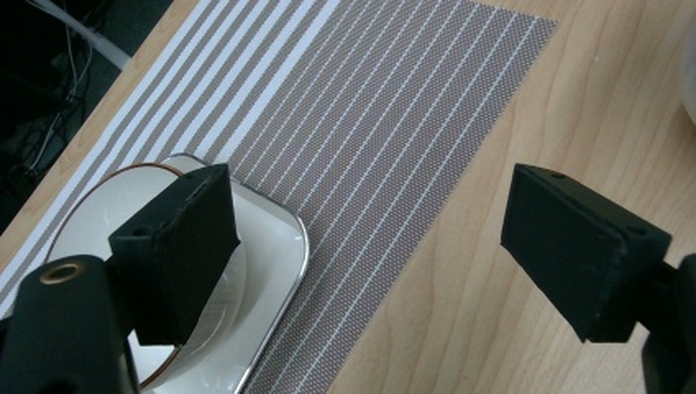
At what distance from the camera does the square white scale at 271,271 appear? 8.5 inches
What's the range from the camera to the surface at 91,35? 61.1 inches
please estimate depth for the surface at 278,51 11.2 inches
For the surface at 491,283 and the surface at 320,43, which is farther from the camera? the surface at 320,43
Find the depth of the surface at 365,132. 9.2 inches
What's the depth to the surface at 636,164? 7.0 inches
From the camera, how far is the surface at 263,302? 8.3 inches
